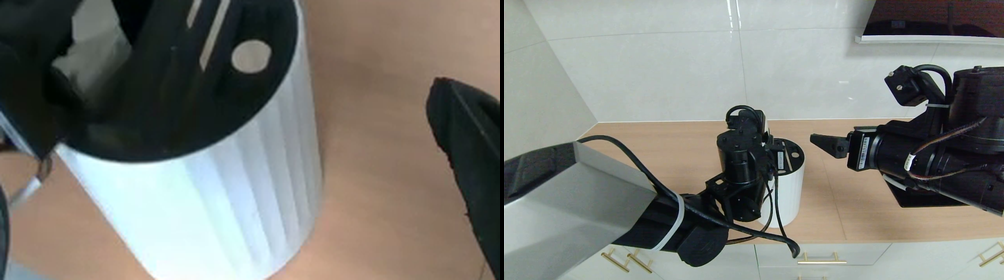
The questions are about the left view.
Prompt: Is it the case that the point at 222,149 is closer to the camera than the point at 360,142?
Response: Yes.

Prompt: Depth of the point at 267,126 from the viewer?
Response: About 31.4 centimeters from the camera.

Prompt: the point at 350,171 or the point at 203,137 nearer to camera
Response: It looks like the point at 203,137 is nearer.

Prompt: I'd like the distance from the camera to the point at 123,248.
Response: Its depth is about 47.6 centimeters.

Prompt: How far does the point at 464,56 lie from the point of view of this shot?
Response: It's 51.9 centimeters away.

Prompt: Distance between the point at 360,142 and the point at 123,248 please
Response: My estimate is 21.1 centimeters.

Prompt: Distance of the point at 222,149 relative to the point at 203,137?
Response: Roughly 1.1 centimeters in a straight line.

